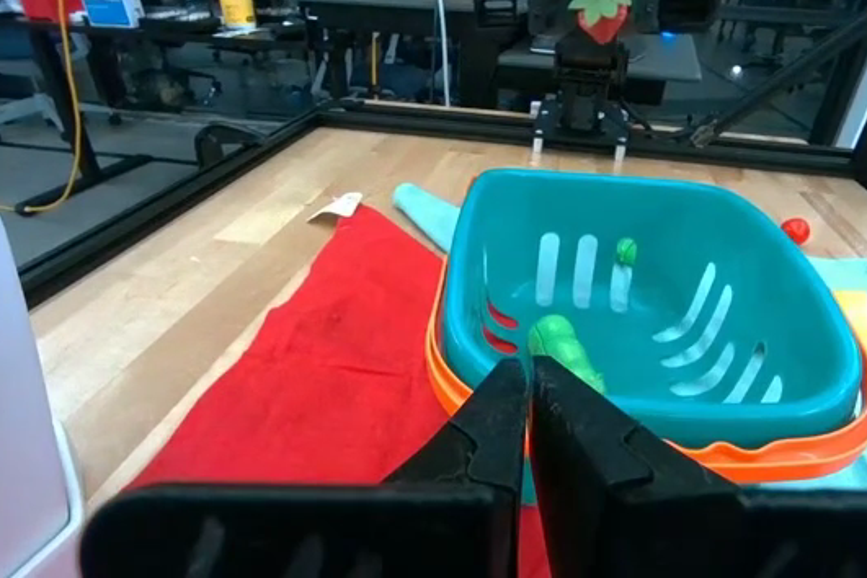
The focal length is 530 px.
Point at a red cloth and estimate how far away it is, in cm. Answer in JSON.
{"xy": [319, 413], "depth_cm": 27.3}
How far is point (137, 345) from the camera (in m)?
0.313
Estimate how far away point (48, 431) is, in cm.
18.5
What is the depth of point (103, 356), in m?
0.302
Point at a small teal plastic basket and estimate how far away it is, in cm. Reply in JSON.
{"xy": [711, 324], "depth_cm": 31.8}
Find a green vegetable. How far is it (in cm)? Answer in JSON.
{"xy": [551, 335], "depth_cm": 29.7}
